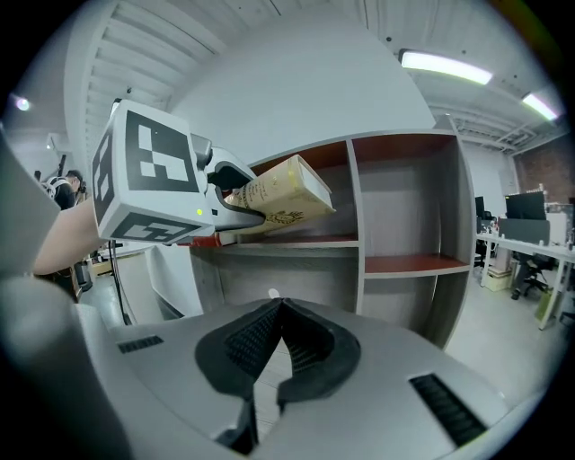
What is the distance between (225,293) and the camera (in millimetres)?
613

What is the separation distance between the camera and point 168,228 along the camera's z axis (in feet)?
0.256

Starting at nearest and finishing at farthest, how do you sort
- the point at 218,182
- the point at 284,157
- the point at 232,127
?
the point at 218,182 → the point at 284,157 → the point at 232,127

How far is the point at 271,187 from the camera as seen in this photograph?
16.0 cm

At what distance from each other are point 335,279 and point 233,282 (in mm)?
448

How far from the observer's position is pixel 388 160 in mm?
295

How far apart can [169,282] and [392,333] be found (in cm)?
150.8

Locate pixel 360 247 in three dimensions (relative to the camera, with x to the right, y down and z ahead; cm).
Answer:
(13.8, 3.1, 23.7)

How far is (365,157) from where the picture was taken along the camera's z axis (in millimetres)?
297

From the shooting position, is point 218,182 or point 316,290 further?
point 316,290

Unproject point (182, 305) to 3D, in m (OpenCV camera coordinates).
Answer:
(-0.887, 0.637, 0.896)

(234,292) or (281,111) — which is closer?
(281,111)

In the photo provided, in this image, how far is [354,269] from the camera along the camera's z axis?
1.216ft

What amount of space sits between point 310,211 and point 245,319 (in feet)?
0.594

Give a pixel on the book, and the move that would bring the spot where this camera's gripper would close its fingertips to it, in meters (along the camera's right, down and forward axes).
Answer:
(284,198), offset (0.003, -0.093, 0.057)

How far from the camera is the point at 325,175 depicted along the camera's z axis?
376mm

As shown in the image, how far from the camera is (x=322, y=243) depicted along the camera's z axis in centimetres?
26.6

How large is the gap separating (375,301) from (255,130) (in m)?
0.757
